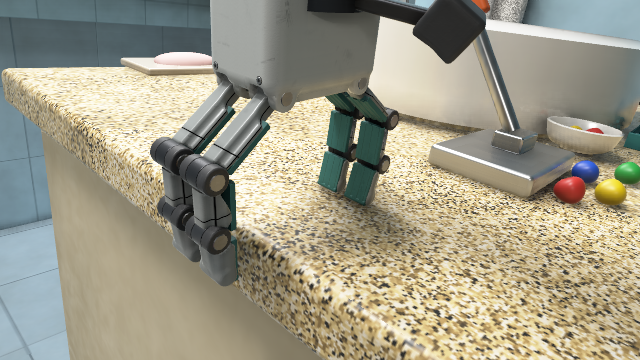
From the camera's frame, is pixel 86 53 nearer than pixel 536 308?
No

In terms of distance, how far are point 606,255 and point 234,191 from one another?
25.5 cm

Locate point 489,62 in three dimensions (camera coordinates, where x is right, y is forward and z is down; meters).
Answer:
(0.169, 0.427, -0.117)

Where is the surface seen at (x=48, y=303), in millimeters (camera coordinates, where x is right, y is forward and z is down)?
(-910, 1441, 414)

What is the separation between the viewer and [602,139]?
0.500m

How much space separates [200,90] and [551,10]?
1.235 m

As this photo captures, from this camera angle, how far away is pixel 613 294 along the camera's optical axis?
0.816 feet

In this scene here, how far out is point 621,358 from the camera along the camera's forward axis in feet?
0.652

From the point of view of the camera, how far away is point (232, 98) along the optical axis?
9.14 inches

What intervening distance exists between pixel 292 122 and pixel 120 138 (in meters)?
0.195

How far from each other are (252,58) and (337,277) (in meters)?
0.120

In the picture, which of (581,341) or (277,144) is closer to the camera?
(581,341)

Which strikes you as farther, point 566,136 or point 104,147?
point 566,136

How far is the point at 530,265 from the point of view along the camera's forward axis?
0.268m

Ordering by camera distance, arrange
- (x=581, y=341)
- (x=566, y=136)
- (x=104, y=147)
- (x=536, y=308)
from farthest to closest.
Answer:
(x=566, y=136) → (x=104, y=147) → (x=536, y=308) → (x=581, y=341)

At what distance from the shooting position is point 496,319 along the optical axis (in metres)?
0.214

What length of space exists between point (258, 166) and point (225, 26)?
0.550ft

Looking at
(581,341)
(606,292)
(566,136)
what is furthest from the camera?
(566,136)

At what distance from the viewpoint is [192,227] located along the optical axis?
0.719 ft

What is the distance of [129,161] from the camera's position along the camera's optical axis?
1.172 feet

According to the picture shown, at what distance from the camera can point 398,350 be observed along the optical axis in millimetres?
196

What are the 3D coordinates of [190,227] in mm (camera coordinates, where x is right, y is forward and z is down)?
(-66, 219, 24)

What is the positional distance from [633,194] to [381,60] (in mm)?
333
